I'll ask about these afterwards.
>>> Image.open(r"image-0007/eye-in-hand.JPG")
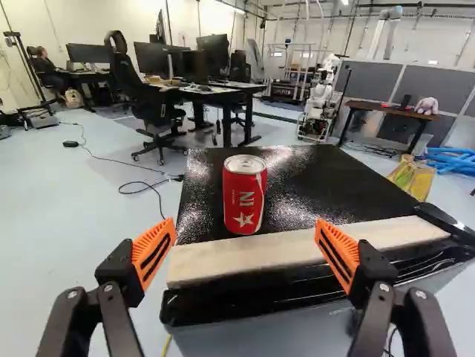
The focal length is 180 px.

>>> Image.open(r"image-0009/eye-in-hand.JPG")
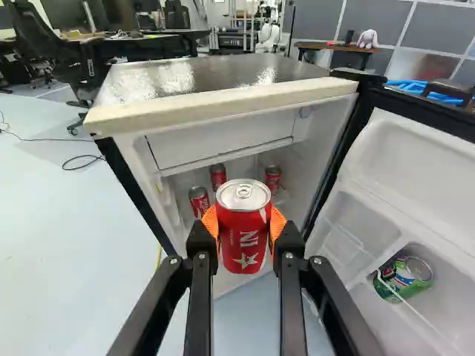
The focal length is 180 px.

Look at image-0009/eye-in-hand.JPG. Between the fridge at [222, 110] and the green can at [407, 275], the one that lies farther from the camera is the green can.
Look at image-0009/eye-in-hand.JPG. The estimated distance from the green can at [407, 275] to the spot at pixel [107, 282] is 4 feet.
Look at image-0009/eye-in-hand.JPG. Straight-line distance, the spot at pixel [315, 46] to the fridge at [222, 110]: 10 feet.
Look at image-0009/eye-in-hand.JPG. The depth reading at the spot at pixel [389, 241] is 1 foot.
